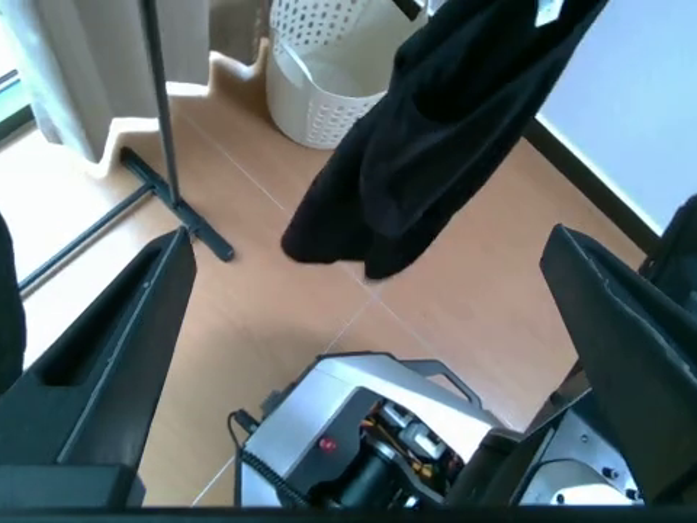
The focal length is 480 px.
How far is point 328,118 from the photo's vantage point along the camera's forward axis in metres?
1.216

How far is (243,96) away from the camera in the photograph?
142.1 cm

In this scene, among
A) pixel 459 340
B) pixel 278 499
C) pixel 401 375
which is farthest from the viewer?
pixel 459 340

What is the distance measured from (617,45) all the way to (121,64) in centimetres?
129.7

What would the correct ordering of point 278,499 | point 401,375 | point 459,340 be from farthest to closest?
point 459,340 > point 401,375 > point 278,499

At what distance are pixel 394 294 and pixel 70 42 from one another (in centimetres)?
97.1

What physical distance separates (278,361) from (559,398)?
889 millimetres

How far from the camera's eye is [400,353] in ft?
4.362

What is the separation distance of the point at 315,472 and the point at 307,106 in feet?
2.787

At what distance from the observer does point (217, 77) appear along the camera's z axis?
4.639ft

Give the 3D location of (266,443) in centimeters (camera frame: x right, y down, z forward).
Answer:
(-16.0, 35.4, 91.6)

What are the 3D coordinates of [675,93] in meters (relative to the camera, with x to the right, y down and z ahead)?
(0.907, -0.465, 1.323)

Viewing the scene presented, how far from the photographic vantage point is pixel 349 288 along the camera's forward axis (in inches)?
52.78

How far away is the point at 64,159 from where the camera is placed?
1.201 metres

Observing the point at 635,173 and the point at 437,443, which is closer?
the point at 437,443

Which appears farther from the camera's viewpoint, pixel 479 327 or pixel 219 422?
pixel 479 327

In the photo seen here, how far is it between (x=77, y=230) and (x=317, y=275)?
0.621m

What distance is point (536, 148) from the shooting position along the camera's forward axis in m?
1.705

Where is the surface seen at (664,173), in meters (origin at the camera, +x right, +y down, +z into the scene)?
(0.998, -0.278, 1.510)

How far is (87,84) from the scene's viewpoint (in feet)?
3.319

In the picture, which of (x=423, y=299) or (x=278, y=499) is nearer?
(x=278, y=499)

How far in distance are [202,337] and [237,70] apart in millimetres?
816

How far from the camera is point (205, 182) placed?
1309 mm
